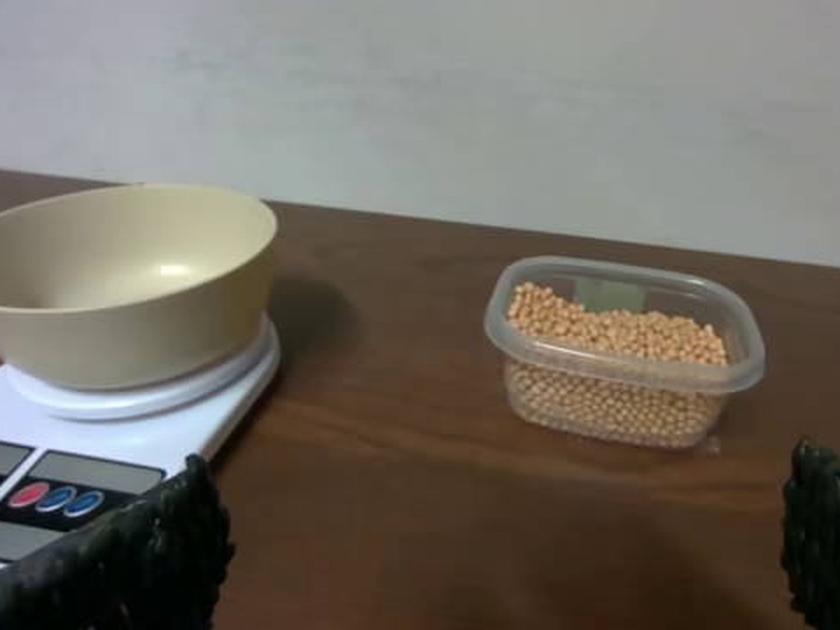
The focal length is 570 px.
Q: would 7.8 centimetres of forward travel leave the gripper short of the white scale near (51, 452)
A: Yes
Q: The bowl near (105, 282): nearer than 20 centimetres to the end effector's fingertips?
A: No
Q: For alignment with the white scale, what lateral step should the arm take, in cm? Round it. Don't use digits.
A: Left by twenty-two centimetres
